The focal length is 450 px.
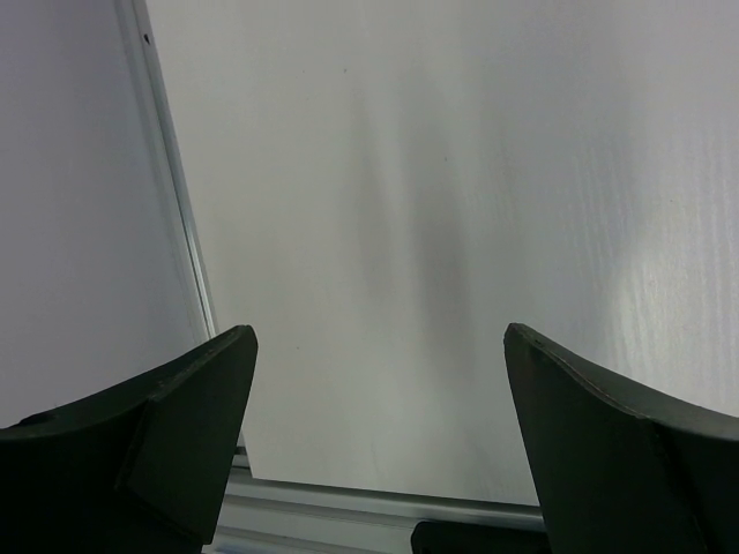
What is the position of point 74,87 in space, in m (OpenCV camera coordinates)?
(-0.219, -0.139, 0.324)

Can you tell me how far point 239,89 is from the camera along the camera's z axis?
282 millimetres

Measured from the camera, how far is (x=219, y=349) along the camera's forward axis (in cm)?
11.8

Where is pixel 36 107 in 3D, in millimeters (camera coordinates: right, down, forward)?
(-229, -115, 301)

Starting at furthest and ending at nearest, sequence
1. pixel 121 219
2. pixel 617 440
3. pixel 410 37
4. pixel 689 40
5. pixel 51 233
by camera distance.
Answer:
pixel 121 219 → pixel 51 233 → pixel 410 37 → pixel 689 40 → pixel 617 440

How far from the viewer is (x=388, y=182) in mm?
254

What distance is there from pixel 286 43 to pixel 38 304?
232 millimetres

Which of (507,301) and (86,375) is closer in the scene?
(507,301)

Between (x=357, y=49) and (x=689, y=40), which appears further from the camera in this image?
(x=357, y=49)

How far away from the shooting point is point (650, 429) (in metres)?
0.068

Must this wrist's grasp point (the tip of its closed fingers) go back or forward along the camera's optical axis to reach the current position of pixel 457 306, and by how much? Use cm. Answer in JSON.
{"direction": "forward", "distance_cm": 10.3}

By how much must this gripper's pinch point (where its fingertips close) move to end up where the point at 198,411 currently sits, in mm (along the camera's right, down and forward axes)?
(-42, 12, -46)

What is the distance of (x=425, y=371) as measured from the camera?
0.878 ft

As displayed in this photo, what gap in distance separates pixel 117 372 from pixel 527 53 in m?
0.343

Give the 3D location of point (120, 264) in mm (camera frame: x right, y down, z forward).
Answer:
(-196, -10, 345)

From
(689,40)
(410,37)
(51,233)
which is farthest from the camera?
(51,233)

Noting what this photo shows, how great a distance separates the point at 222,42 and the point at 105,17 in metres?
0.138

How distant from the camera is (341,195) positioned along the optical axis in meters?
0.268

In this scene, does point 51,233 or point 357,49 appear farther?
point 51,233

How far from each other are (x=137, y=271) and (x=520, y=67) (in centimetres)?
31.0

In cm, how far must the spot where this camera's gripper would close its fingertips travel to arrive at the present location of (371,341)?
13.1

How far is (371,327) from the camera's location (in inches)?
10.90

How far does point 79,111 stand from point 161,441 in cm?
33.4

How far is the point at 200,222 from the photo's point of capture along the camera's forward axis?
1.033 ft

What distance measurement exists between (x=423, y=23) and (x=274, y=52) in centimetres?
9.3

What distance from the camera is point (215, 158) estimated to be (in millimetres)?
300

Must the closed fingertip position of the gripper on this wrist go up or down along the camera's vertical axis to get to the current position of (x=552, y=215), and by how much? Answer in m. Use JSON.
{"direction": "up", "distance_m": 0.050}
